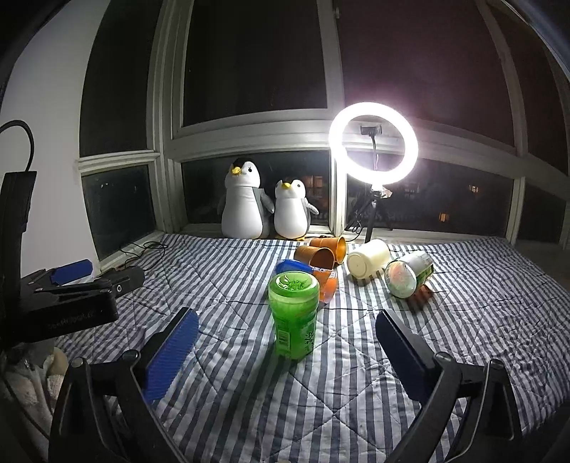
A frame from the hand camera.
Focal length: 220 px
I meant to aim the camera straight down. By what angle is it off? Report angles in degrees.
71 degrees
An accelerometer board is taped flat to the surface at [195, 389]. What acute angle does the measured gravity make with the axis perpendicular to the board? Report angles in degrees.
0 degrees
